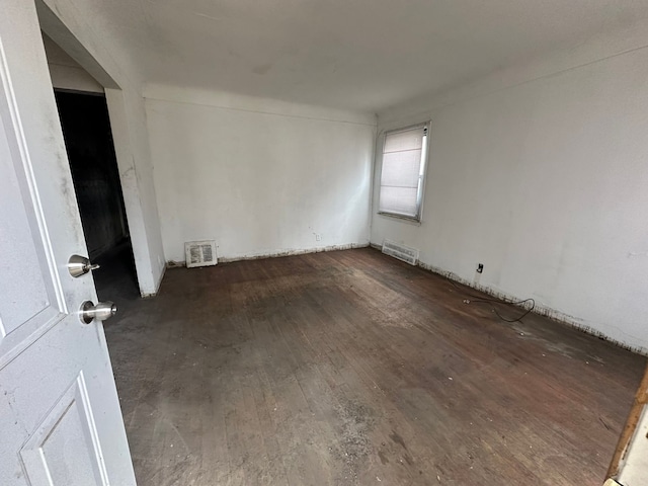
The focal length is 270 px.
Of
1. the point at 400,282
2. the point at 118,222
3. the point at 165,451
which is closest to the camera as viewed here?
the point at 165,451

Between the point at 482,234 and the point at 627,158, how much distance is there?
135cm

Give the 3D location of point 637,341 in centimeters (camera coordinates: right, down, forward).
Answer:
(257, 81, 219)

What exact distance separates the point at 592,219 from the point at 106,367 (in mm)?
3484

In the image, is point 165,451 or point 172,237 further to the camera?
point 172,237

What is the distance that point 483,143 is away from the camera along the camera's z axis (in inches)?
124

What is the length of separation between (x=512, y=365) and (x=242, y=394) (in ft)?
6.49

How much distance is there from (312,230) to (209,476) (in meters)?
3.88

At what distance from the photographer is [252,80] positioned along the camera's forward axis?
330 centimetres

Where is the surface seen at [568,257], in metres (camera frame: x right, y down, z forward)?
(2.33, 0.14, 2.54)

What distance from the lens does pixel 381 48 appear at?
2449mm

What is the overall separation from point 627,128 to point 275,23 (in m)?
2.91

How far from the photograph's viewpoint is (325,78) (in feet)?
10.5

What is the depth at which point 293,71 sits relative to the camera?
3016 millimetres

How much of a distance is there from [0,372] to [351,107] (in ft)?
15.8

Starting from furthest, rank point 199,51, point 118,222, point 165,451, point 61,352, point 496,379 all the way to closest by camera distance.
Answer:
point 118,222 > point 199,51 > point 496,379 > point 165,451 > point 61,352

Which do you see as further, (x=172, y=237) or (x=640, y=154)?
(x=172, y=237)

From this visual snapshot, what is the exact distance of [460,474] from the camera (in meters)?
1.27

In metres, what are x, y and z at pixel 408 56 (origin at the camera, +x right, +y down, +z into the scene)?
(0.82, -1.82, 2.60)

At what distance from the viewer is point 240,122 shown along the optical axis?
13.0 feet

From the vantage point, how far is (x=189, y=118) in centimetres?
367

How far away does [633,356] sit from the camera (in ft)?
7.04

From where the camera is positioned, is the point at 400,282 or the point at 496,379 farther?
the point at 400,282
